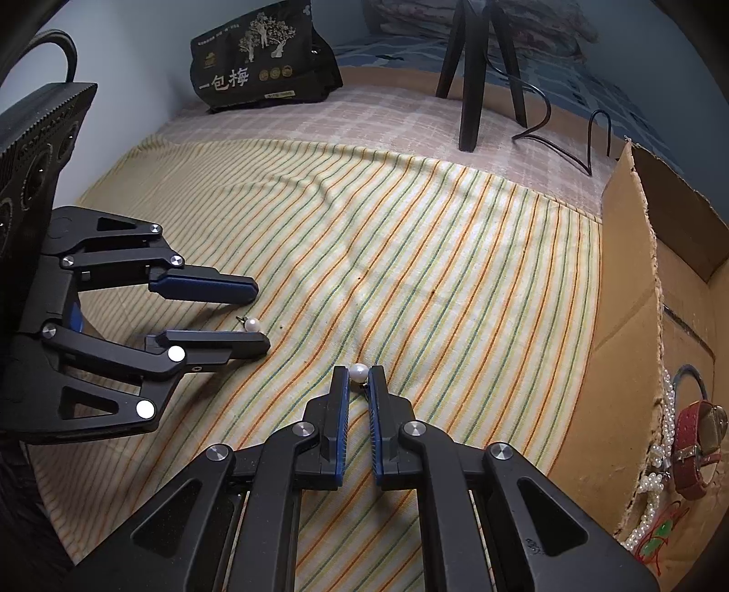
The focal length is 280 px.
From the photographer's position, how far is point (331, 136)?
224 mm

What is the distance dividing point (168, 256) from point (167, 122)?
1.666 ft

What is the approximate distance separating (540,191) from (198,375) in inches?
10.16

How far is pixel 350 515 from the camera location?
93mm

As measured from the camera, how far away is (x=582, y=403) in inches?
3.58

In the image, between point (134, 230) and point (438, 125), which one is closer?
point (134, 230)

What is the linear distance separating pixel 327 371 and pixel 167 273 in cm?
9.2

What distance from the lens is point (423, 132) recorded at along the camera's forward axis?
0.21 m

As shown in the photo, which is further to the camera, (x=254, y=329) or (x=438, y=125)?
(x=438, y=125)

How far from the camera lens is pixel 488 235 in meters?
0.15

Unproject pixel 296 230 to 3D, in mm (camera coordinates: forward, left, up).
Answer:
(169, 39, 45)

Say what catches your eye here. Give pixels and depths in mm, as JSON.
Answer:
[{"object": "pale pink checked towel", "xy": [365, 123], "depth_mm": 231}]

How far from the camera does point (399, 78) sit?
301 mm

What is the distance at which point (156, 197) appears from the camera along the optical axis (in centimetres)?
22.8

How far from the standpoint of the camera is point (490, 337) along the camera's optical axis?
12.1cm

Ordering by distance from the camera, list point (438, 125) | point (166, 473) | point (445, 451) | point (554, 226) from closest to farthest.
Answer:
point (445, 451)
point (166, 473)
point (554, 226)
point (438, 125)

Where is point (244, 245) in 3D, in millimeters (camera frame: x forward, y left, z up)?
(169, 74, 37)

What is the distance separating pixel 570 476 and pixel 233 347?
155 mm
